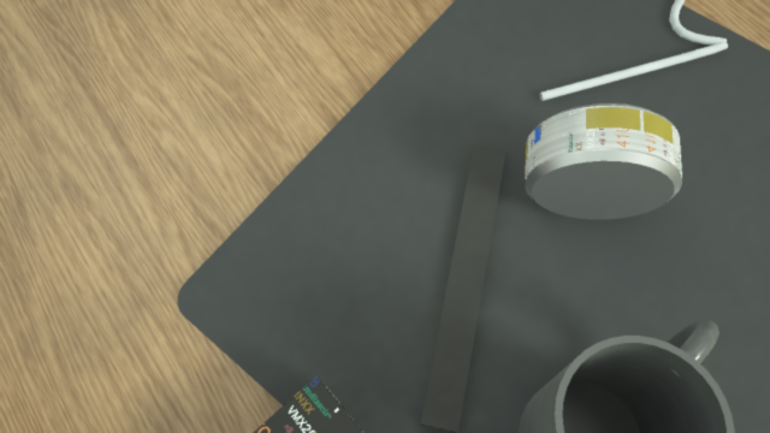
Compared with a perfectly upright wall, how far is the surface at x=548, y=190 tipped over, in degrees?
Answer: around 0°
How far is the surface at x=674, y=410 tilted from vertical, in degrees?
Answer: around 0°
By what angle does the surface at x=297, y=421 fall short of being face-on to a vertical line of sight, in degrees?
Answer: around 0°
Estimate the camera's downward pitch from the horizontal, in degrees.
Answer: around 67°
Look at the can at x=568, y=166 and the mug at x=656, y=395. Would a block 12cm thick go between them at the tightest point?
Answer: nope
